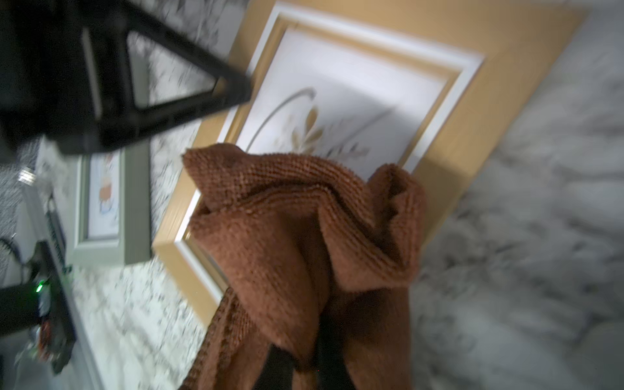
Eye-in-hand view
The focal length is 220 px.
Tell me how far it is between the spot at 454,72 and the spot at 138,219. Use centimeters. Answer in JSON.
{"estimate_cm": 25.1}

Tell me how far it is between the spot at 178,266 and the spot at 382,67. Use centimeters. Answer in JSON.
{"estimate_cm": 17.5}

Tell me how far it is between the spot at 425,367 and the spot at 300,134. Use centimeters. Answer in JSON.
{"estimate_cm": 11.8}

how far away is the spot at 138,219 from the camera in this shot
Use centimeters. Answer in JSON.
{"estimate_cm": 20.1}

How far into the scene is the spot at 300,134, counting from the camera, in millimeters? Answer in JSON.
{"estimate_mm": 125}

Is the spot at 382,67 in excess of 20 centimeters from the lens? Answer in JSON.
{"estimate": false}

